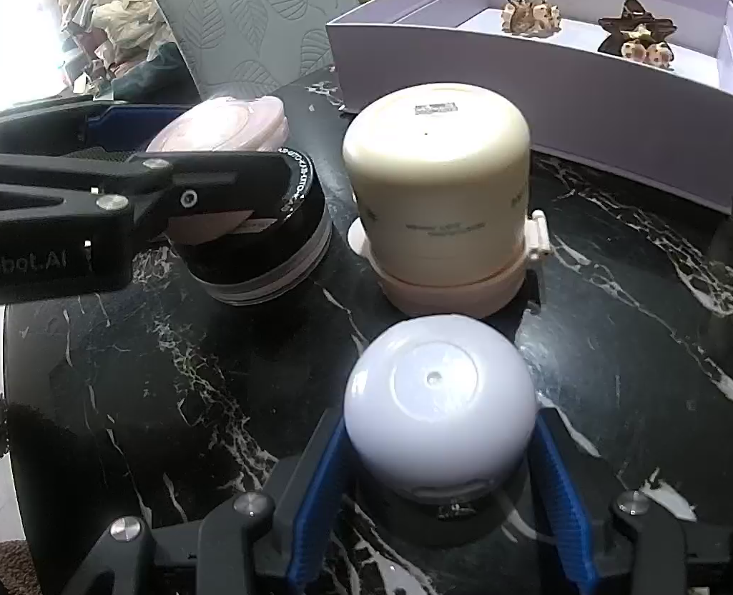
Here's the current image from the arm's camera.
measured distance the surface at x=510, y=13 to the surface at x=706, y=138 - 8.4 inches.
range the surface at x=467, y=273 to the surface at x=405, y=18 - 8.9 inches.
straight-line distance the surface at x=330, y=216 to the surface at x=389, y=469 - 4.8 inches.
